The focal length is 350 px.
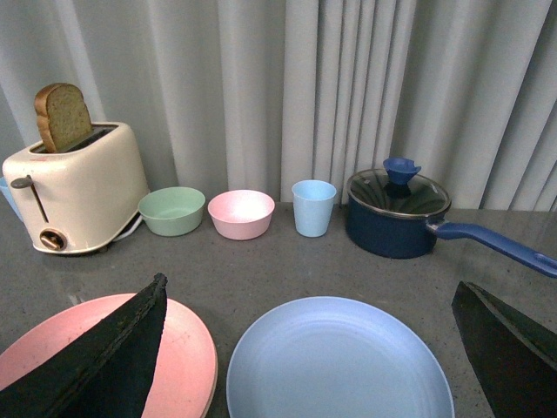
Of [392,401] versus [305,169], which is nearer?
[392,401]

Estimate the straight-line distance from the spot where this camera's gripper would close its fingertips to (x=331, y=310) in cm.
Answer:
36.6

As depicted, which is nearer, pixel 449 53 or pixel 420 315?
pixel 420 315

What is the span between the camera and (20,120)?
0.638 metres

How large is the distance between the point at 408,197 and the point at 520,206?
1.133 feet

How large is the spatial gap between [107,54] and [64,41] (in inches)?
3.11

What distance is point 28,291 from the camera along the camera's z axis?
1.629 ft

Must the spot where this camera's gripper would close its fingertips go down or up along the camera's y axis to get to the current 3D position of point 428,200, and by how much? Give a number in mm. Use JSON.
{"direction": "up", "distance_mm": 43}

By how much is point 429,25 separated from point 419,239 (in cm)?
35.7

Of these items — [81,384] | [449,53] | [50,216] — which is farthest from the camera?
[449,53]

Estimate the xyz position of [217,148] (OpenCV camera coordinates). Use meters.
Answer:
(-0.125, -0.131, 0.700)

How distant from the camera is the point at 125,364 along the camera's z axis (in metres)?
0.077

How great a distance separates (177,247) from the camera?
58.9cm

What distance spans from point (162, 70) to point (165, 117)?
3.75 inches

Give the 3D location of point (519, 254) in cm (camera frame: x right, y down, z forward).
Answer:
(30.0, 5.2, 42.9)

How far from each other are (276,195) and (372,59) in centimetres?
32.6

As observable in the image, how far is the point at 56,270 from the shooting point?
1.758 feet

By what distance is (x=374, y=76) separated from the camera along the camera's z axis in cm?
58.8

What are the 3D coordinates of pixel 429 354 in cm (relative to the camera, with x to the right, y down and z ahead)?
(16.5, 15.5, 37.7)

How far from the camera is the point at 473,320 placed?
0.297ft

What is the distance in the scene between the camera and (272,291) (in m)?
0.501

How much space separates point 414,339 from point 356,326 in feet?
0.231

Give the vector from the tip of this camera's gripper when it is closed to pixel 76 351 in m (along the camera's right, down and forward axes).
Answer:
(-0.049, 0.005, -0.031)

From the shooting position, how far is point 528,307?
18.75 inches

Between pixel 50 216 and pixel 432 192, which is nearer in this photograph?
pixel 50 216

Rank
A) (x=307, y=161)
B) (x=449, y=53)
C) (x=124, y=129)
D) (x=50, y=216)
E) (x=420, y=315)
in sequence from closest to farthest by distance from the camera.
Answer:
(x=420, y=315)
(x=50, y=216)
(x=449, y=53)
(x=124, y=129)
(x=307, y=161)

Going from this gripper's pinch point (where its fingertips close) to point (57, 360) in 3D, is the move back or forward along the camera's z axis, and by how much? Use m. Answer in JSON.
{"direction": "back", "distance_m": 0.034}
